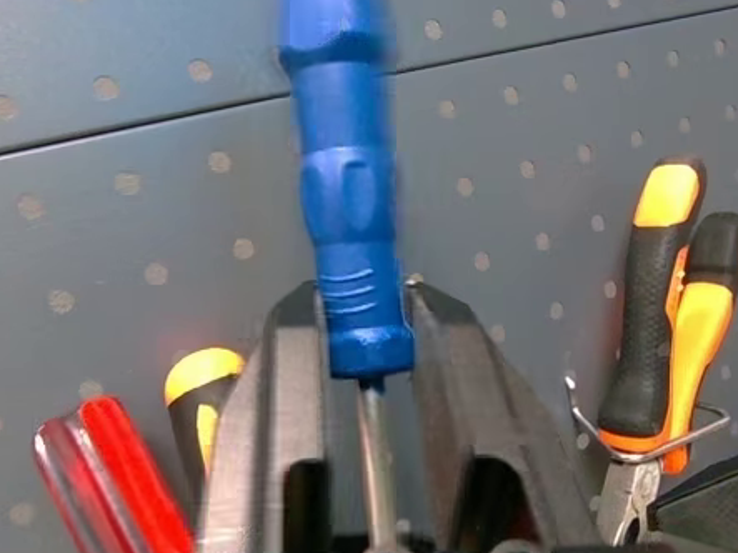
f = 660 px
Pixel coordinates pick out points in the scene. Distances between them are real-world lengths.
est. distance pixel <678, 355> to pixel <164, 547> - 7 inches
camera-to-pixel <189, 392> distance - 7 inches
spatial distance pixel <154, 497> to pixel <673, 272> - 7 inches
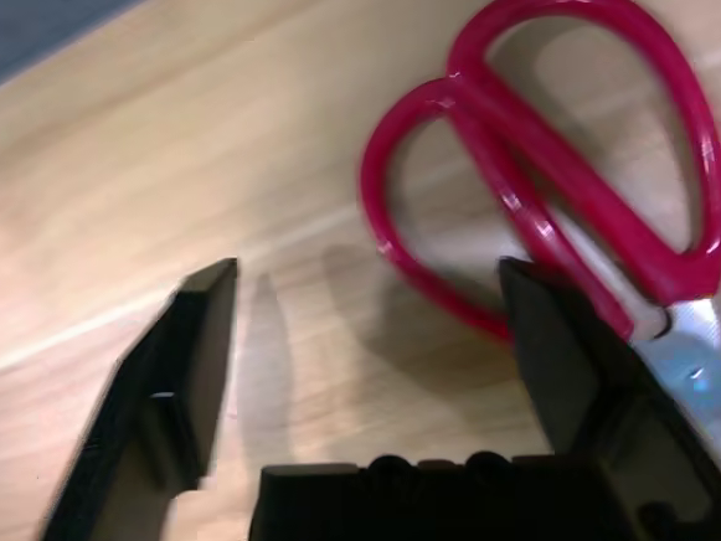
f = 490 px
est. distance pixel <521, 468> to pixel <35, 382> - 7 inches
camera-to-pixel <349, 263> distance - 6 inches
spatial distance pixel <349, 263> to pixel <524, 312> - 2 inches
